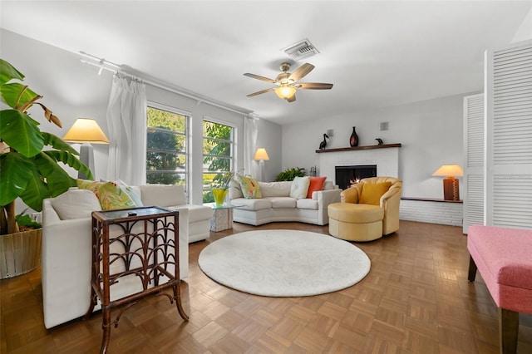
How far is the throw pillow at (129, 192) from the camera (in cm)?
216.2
